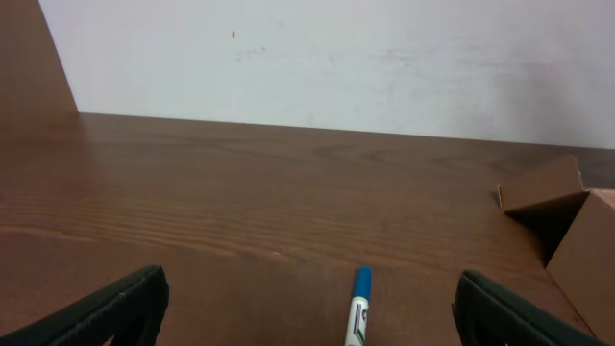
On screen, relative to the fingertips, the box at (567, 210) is higher.
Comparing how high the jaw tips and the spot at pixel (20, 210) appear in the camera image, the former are lower.
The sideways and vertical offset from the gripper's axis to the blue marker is 1.7 inches right and 5.8 inches down.
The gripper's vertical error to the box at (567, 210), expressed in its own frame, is 4.2 inches down.
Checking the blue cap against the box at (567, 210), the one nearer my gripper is the blue cap.
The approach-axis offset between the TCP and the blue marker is 4.8 inches.
